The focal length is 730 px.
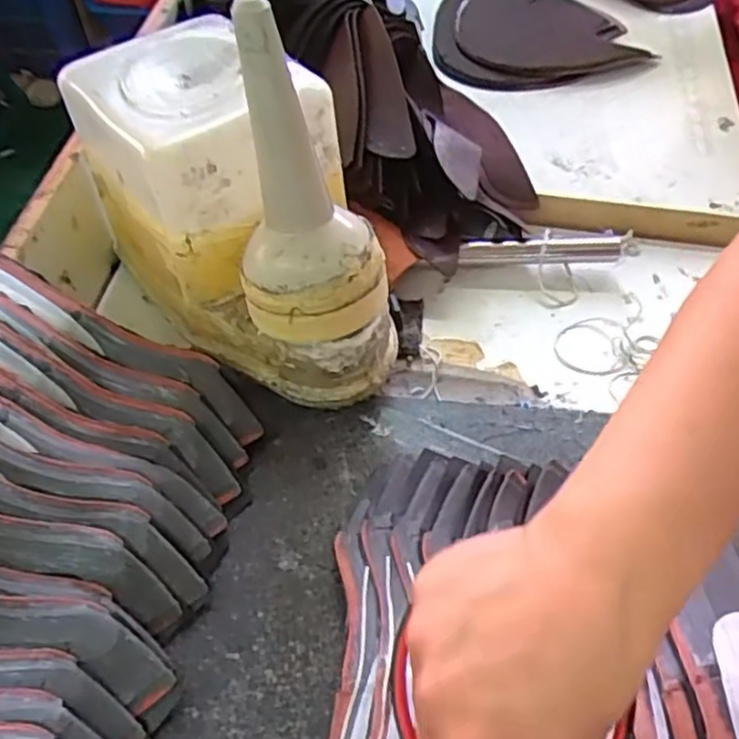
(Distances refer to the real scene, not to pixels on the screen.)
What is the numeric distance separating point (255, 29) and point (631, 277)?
38.6cm

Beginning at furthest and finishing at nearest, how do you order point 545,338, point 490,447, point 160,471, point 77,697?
point 545,338
point 490,447
point 160,471
point 77,697

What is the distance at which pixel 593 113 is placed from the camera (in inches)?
28.67

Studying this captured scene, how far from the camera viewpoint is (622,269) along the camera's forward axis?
62.6 cm

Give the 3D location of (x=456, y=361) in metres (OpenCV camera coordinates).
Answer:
(0.068, -0.006, 0.571)

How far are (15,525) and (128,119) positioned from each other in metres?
0.25

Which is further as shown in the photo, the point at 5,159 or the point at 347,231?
the point at 5,159

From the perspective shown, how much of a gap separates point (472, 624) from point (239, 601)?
0.673ft

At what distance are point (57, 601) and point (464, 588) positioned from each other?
9.19 inches

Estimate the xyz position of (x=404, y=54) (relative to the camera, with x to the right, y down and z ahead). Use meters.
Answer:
(0.032, -0.285, 0.666)

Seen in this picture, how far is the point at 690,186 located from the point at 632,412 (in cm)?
42.8

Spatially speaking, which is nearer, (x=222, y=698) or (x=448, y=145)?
(x=222, y=698)

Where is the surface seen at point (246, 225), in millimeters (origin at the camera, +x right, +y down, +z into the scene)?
(-82, -96, 494)

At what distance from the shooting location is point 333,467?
0.49 meters

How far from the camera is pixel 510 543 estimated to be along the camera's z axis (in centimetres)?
28.6

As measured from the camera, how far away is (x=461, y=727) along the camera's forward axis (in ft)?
0.86

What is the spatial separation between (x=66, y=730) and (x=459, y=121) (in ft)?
1.98

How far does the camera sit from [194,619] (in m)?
0.42

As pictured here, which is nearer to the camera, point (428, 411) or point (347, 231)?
point (347, 231)

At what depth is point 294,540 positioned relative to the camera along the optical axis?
0.46 m

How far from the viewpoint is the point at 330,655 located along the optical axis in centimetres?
41.6

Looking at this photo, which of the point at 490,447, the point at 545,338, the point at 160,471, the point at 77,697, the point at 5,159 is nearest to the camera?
the point at 77,697

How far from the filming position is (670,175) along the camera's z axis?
64.7 centimetres
